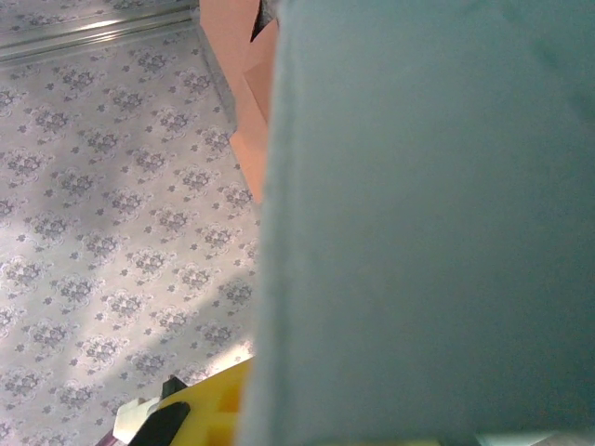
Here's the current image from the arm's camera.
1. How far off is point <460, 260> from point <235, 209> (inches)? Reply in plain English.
The actual distance between point <235, 209> and point <460, 260> is close to 23.2 inches.
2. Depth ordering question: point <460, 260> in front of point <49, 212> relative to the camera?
Yep.
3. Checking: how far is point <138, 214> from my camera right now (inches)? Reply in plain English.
The estimated depth of point <138, 214> from the camera is 25.9 inches.
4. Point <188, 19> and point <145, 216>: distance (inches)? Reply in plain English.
The distance of point <188, 19> from point <145, 216> is about 14.8 inches.
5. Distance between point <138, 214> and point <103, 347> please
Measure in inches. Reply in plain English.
The distance from point <138, 214> to point <103, 347> is 9.6 inches.
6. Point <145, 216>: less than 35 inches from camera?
Yep.
